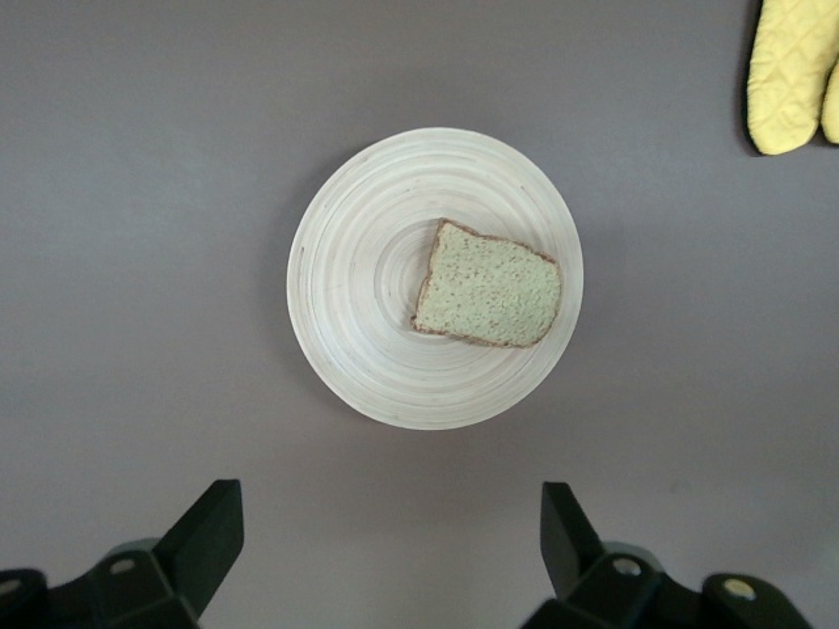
the plate near <365, 232> ahead of fingertips along the gripper's pointing direction: 0.350 m
the bread near <490, 291> ahead of fingertips along the gripper's pointing direction: 0.365 m
lateral and vertical fingertip move to the bread near <490, 291>: right by 0.079 m, then up by 0.060 m
Up/down to aim the gripper at the plate near <365, 232> (camera frame): up
TCP lateral offset to the plate near <365, 232>: left by 0.048 m
